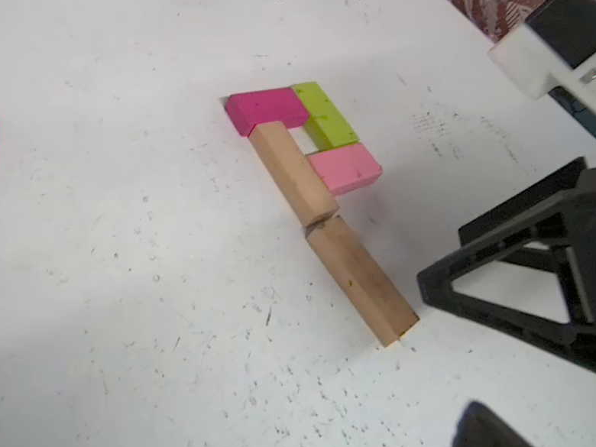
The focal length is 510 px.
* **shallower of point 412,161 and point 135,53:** Point 135,53
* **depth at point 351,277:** 33.4 centimeters
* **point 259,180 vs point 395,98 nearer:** Point 259,180
